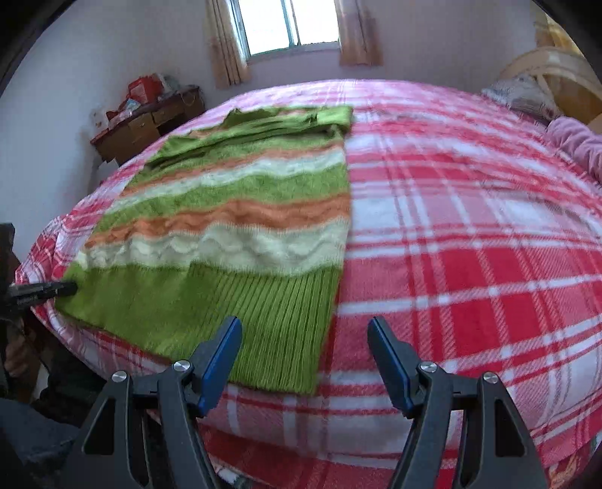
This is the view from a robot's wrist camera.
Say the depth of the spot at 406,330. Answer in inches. 4.7
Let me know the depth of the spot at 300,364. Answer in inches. 4.9
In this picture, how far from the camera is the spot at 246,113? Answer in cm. 46.1
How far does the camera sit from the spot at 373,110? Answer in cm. 42.4
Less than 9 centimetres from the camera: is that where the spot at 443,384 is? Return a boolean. True
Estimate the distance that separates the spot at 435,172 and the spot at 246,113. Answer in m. 0.453
